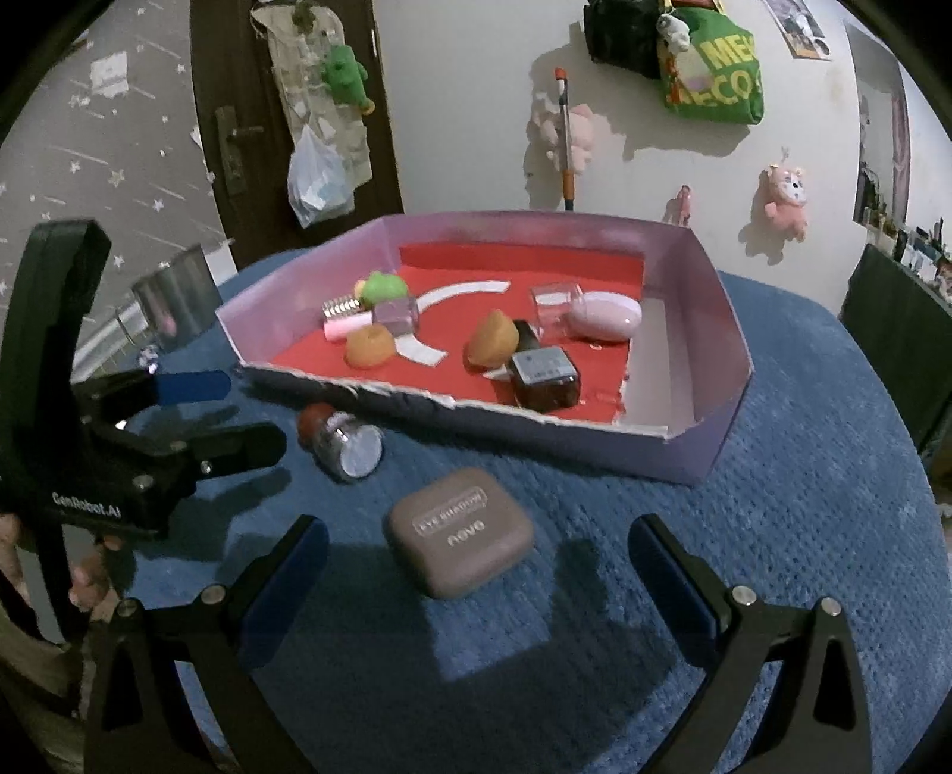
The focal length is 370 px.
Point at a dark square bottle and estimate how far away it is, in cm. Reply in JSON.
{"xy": [545, 378], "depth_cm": 18.3}
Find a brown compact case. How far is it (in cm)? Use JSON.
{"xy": [460, 530], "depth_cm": 13.0}
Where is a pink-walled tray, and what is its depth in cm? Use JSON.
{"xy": [720, 322], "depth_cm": 15.0}
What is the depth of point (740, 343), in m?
0.12
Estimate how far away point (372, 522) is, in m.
0.16
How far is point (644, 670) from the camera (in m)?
0.10
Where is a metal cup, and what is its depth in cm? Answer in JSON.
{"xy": [173, 298], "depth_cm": 32.1}
